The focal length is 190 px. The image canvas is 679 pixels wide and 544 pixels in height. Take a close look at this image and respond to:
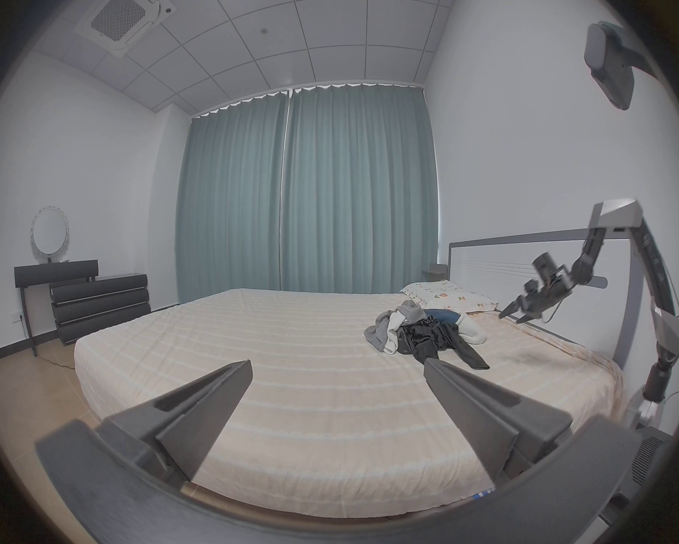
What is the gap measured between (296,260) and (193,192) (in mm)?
1774

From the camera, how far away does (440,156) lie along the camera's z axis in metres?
1.63

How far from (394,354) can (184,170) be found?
328.0cm

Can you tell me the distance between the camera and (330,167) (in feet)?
6.16

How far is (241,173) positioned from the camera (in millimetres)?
1950

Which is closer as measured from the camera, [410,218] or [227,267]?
[410,218]

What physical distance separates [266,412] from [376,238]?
180.1 centimetres

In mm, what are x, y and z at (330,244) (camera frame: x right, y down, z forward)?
(-89, -285, 1956)

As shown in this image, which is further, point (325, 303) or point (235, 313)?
point (325, 303)

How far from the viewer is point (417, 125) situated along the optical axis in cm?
174.4

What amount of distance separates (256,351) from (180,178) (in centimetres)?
295.0

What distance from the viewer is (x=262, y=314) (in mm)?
985

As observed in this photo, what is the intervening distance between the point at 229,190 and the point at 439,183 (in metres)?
2.42

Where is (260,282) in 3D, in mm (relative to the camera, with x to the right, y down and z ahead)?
(-900, 116, 2049)

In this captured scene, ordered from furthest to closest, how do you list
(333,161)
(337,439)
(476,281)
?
(333,161), (476,281), (337,439)

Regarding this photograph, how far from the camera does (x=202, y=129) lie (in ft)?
6.32

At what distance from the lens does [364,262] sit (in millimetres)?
1947

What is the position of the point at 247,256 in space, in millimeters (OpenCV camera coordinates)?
(-1068, -181, 2038)

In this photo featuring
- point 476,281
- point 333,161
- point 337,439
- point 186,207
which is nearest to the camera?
point 337,439

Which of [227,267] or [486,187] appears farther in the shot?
[227,267]

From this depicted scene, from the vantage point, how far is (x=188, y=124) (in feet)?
6.15

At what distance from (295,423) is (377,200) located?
195.1 cm

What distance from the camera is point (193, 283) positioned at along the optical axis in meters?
2.14
